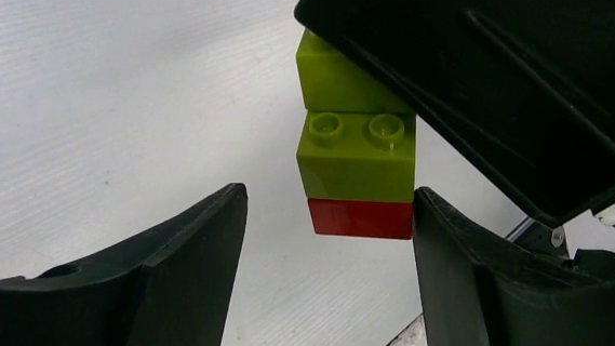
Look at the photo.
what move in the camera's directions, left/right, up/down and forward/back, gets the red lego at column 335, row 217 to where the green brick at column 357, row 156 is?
0.6 cm to the right; 2.0 cm up; 2.1 cm back
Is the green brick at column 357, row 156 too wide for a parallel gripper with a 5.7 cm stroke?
no
